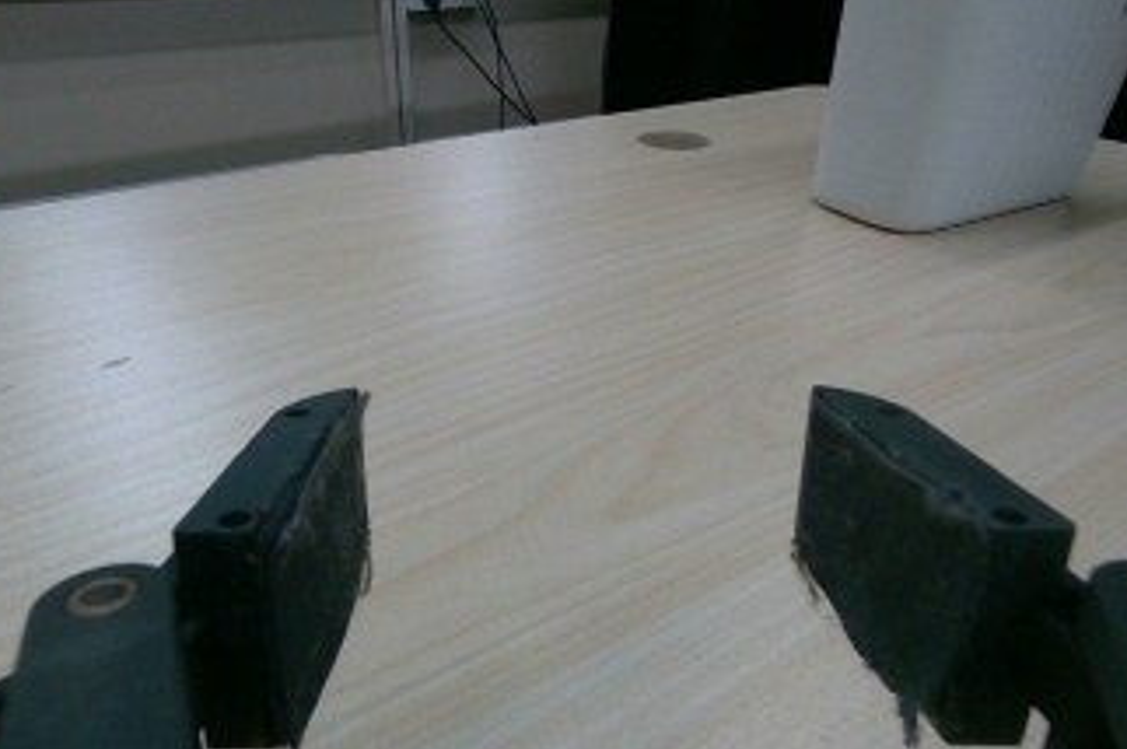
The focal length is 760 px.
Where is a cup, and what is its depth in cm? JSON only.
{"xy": [971, 99], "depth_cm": 32.1}
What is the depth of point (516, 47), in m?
1.66
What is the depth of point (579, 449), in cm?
21.3
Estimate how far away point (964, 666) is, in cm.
7.0
